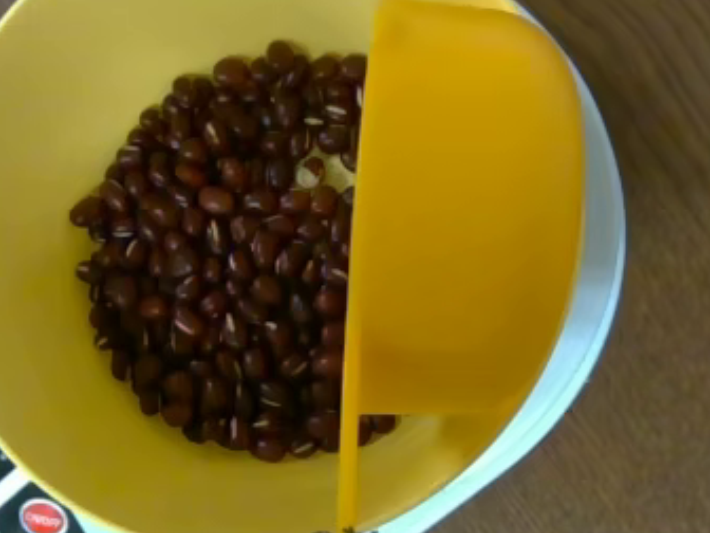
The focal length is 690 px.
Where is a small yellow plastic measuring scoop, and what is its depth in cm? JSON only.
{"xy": [472, 172], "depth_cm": 9.5}
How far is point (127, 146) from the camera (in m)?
0.158
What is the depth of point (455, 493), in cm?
16.9
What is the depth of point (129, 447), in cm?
14.1
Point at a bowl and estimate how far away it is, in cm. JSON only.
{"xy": [146, 5], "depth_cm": 14.1}
